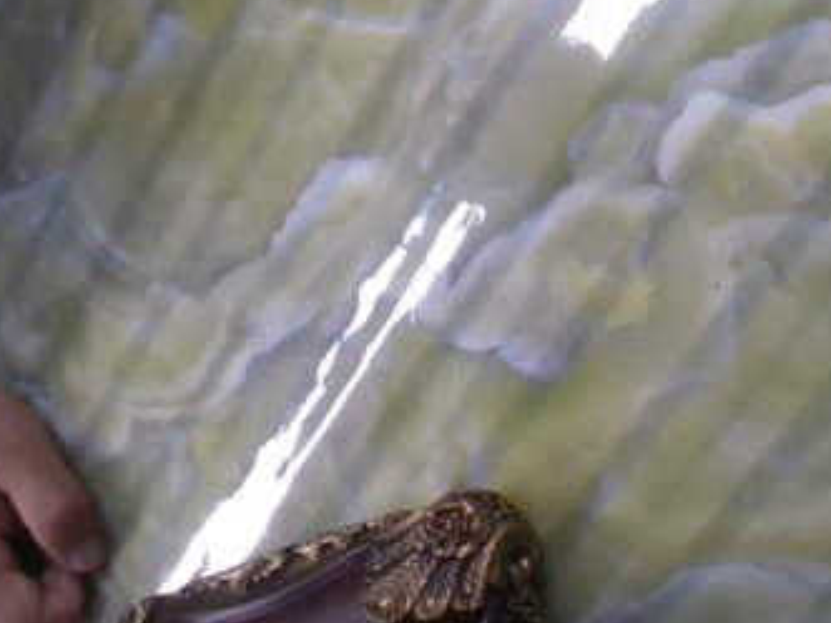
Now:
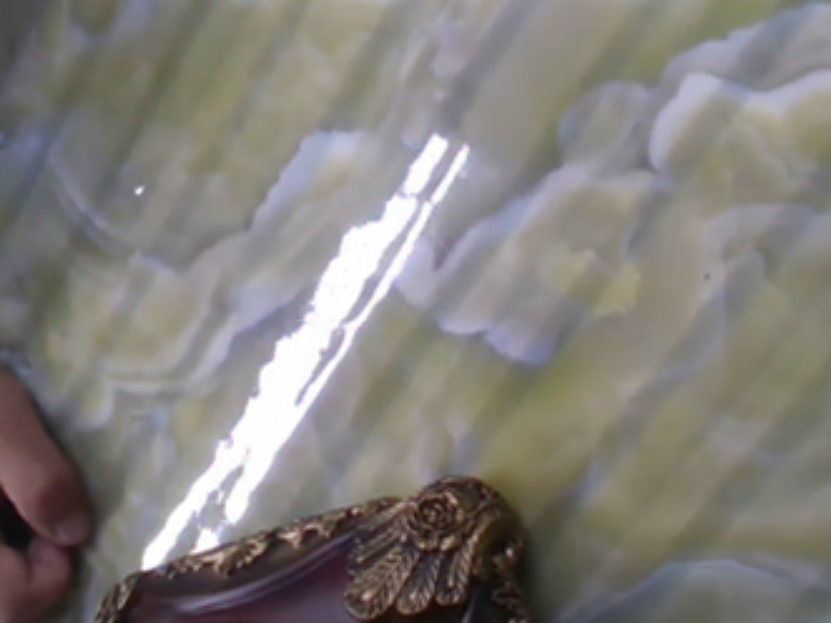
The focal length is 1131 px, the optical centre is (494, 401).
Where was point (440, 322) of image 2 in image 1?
[454, 340]
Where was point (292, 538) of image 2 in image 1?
[309, 552]
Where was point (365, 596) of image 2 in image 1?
[382, 603]
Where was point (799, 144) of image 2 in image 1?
[805, 155]
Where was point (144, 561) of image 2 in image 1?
[159, 586]
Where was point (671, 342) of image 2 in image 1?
[682, 351]
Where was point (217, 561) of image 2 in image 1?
[234, 578]
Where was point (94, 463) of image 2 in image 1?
[109, 491]
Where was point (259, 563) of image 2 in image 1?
[277, 577]
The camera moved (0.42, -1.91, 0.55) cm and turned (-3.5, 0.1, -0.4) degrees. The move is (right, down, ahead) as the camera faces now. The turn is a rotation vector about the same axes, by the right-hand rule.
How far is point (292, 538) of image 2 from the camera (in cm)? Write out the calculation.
In image 1: (309, 552)
Lens distortion: small
Corrected for the turn = (309, 552) rotated by (3.5, -0.1, 0.4) degrees = (307, 481)
Shift in y = 481 − 538 = -57 px
Pixels from centre = 481 − 401 = 80 px
Depth = (focal length × move down − pixels from centre × move ahead) / shift = (1131 × (-1.91) − 80 × 0.55) / (-57) = (-2160.21 − 44) / (-57) = -2204.21 / (-57) = 38.7 cm
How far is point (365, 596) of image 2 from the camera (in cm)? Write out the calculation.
In image 1: (382, 603)
Lens distortion: small
Corrected for the turn = (382, 603) rotated by (3.5, -0.1, 0.4) degrees = (380, 532)
Shift in y = 532 − 596 = -64 px
Pixels from centre = 532 − 401 = 131 px
Depth = (focal length × move down − pixels from centre × move ahead) / shift = (1131 × (-1.91) − 131 × 0.55) / (-64) = (-2160.21 − 72.05) / (-64) = -2232.26 / (-64) = 34.9 cm
